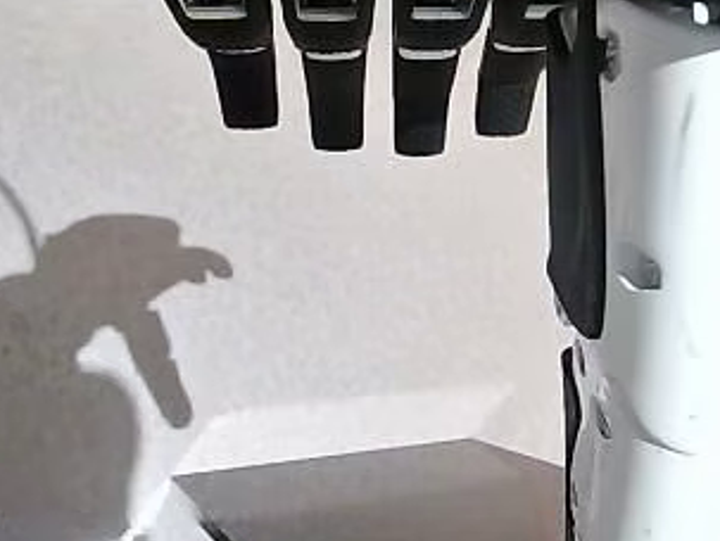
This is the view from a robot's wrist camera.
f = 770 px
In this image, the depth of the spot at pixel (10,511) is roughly 0.52 m.
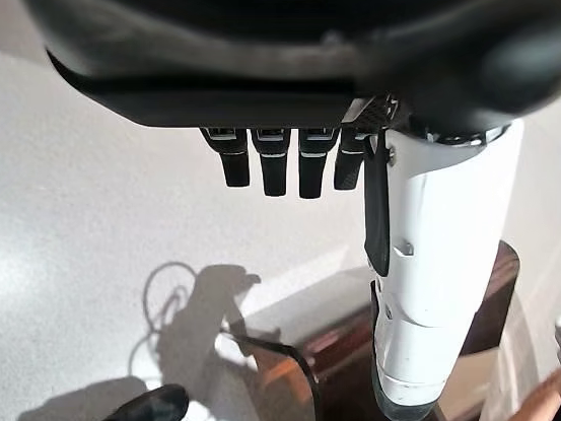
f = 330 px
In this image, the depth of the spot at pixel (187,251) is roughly 0.60 m.
